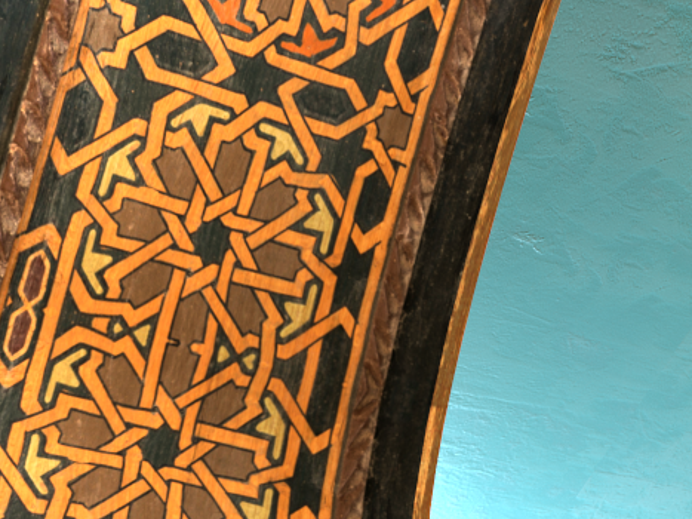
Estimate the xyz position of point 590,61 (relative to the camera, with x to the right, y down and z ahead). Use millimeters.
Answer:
(648, -542, 3493)

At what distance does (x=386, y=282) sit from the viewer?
2867mm

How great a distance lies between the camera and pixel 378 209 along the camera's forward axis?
9.44 feet

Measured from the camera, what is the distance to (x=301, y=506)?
8.75ft

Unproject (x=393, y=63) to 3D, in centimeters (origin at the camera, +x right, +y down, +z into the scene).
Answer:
(10, -42, 287)

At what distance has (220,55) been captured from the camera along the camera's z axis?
9.23 feet

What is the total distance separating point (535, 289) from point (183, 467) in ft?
5.39

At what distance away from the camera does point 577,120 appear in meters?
3.61

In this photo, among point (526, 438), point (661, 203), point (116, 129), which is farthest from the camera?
point (526, 438)

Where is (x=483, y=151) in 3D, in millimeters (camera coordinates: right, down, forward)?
(302, -243, 2912)

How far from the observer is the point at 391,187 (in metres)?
2.88

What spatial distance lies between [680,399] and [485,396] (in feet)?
2.24

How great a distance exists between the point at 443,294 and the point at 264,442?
0.52 meters

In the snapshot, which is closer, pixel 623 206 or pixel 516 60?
pixel 516 60

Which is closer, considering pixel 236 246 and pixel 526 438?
pixel 236 246

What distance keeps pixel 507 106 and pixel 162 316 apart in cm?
87

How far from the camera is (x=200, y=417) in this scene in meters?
2.71

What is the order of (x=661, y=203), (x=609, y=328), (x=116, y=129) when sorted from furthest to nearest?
(x=609, y=328) → (x=661, y=203) → (x=116, y=129)

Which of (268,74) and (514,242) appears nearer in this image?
(268,74)

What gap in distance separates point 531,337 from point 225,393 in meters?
1.60

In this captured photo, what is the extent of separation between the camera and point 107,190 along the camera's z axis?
2.77 metres

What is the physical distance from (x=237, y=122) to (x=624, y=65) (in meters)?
1.20

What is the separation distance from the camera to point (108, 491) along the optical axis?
2.57 m
